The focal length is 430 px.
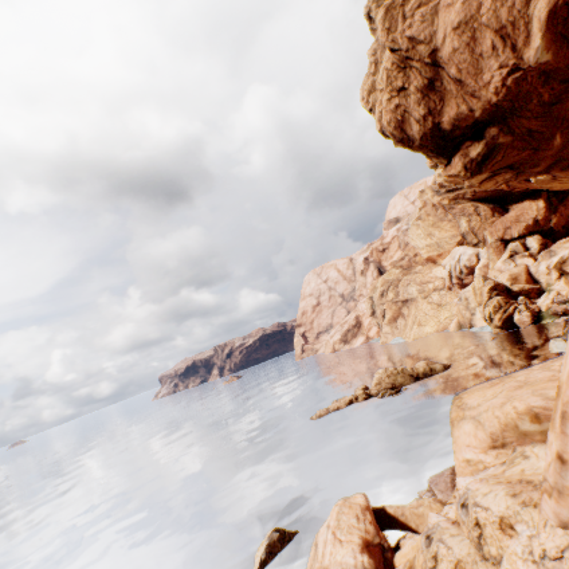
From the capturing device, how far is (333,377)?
74.5 metres

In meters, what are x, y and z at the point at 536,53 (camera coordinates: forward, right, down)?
(27.14, 15.27, -13.83)

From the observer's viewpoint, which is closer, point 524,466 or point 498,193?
point 524,466

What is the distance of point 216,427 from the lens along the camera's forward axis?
6843 centimetres

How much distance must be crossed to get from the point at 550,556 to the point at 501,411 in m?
3.28

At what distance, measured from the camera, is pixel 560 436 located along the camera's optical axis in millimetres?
5902

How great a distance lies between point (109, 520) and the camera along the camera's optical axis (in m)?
39.4

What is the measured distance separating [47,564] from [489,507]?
1566 inches

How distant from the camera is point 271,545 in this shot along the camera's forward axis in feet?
71.9

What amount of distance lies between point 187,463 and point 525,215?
60.9 m

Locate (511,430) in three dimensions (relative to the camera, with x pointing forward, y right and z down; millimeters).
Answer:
(8682, 4777, 3084)

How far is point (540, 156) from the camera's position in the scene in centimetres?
3451

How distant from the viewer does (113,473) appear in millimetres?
62564

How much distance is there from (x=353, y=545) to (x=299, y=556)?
13.3m

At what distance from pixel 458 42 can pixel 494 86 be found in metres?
4.00

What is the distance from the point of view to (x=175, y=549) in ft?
89.2

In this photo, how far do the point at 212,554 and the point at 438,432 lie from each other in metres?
17.6

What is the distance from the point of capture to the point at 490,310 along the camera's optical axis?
58.1m

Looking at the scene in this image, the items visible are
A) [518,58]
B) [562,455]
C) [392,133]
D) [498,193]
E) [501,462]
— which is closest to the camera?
[562,455]

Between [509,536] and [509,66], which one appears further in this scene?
[509,66]

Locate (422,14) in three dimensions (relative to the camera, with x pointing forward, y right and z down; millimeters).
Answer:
(32974, 10039, -19410)

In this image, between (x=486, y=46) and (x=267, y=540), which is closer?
(x=267, y=540)

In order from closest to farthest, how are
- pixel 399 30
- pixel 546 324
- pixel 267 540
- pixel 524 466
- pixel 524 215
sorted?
1. pixel 524 466
2. pixel 267 540
3. pixel 399 30
4. pixel 546 324
5. pixel 524 215
